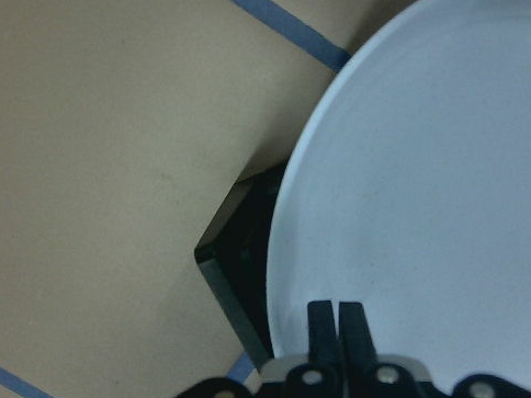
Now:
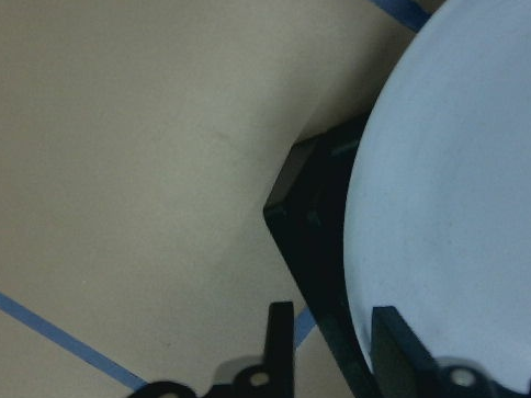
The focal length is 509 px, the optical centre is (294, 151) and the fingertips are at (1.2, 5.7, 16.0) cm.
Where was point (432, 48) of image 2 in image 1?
[348, 97]
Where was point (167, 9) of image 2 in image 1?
[108, 56]
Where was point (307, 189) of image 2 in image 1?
[239, 229]
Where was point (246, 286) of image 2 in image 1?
[193, 322]
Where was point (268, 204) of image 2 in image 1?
[199, 245]
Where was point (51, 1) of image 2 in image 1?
out of view
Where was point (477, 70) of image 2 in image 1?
[393, 116]
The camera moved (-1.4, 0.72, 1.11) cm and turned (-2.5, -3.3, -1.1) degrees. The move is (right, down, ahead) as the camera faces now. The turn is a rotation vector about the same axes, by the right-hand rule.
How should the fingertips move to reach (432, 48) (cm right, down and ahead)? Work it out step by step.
Match in image 1: (348, 97)
Lens distortion: small
Corrected for the turn = (348, 97) rotated by (2.5, 3.3, 1.1) degrees = (380, 75)
Disparity in x = 380 - 432 = -52 px
Pixels from centre = 380 - 294 = 86 px
Depth = (focal length * move right - pixels from centre * move ahead) / disparity = (509 * (-1.4) - 86 * 1.11) / (-52) = (-712.6 - 95.46) / (-52) = -808.06 / (-52) = 15.5 cm
Right of the camera = (x - centre x) * depth / focal length = (432 - 294) * 15.5 / 509 = 4.2 cm
Down from the camera = (y - centre y) * depth / focal length = (48 - 151) * 15.5 / 509 = -3.1 cm
From the fingertips = (right, down, depth) - fingertips = (4.2, -3.1, 15.5) - (1.2, 5.7, 16.0) = (3.0, -8.8, -0.5) cm
Would the fingertips close on that exact spot? no
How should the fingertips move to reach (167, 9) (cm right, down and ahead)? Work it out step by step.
Match in image 1: (108, 56)
Lens distortion: small
Corrected for the turn = (108, 56) rotated by (2.5, 3.3, 1.1) degrees = (141, 32)
Disparity in x = 141 - 167 = -26 px
Pixels from centre = 141 - 294 = -153 px
Depth = (focal length * move right - pixels from centre * move ahead) / disparity = (509 * (-1.4) - (-153) * 1.11) / (-26) = (-712.6 - (-169.83)) / (-26) = -542.77 / (-26) = 20.9 cm
Right of the camera = (x - centre x) * depth / focal length = (167 - 294) * 20.9 / 509 = -5.2 cm
Down from the camera = (y - centre y) * depth / focal length = (9 - 151) * 20.9 / 509 = -5.8 cm
From the fingertips = (right, down, depth) - fingertips = (-5.2, -5.8, 20.9) - (1.2, 5.7, 16.0) = (-6.4, -11.5, 4.9) cm
Would the fingertips close on that exact spot? no
